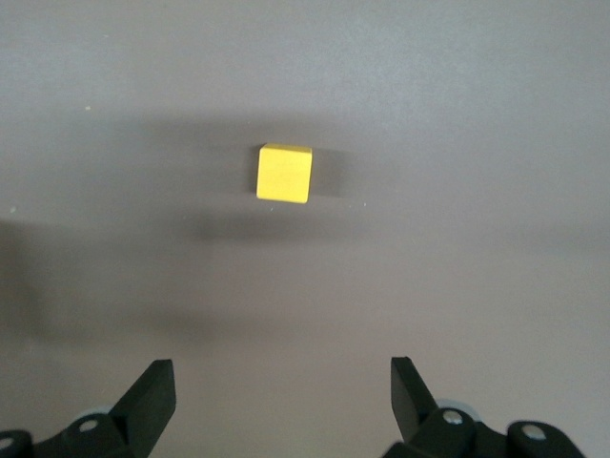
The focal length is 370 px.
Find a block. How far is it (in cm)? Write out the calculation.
Location: (285, 174)
Edge pixels: (281, 201), (286, 146)
Apparent size = √((286 - 281)² + (201 - 146)²) = 55 px
Actual size ≈ 5.5 cm
Depth = focal length × actual size / apparent size = 370 × 5.5 / 55 = 37.0 cm
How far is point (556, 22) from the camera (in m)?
0.357
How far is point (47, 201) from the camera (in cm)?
42.3
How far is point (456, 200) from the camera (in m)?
0.414
